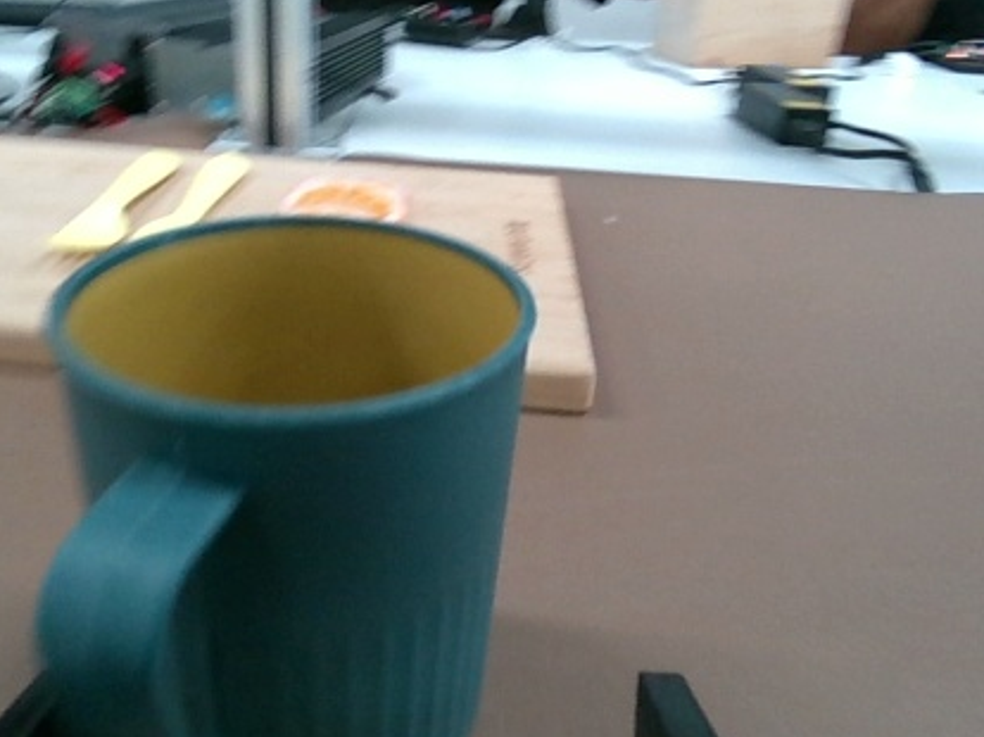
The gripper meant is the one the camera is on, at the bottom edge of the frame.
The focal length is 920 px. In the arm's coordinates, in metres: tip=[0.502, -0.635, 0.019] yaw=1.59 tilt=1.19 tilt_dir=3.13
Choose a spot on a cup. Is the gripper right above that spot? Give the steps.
Cup: at (293, 533)
Spot straight below the gripper: (363, 725)
Error right in the picture ~ -0.010 m
Error up in the picture ~ -0.012 m, ignoring height (the point only appears above the landing spot because of the viewpoint)
Picture right, in the arm's axes = (cos(yaw), sin(yaw)) = (cos(1.59), sin(1.59)) = (-0.019, 1.000)
Picture up, in the arm's axes = (-sin(yaw), cos(yaw)) = (-1.000, -0.019)
Move = error right * picture right + error up * picture up = -0.010 * (-0.019, 1.000) + (-0.012) * (-1.000, -0.019) = (0.012, -0.010) m
Target = tip + move = (0.502, -0.635) + (0.012, -0.010) = (0.514, -0.645) m
Distance to move = sqrt(0.012**2 + (-0.010)**2) = 0.016 m
Lined up (within 0.02 m)? 0.016 < 0.02, so yes
